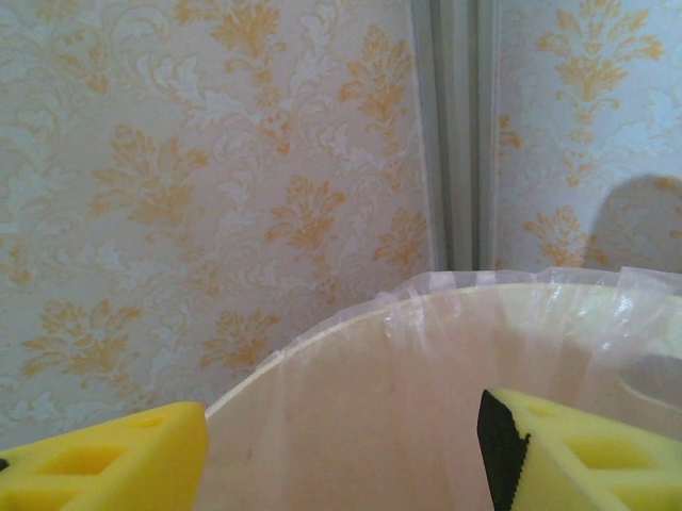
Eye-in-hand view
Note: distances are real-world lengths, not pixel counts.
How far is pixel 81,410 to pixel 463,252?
11.0 inches

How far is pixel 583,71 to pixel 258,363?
10.4 inches

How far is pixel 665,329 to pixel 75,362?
10.5 inches

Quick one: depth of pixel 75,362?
8.7 inches

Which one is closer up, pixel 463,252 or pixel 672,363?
pixel 672,363

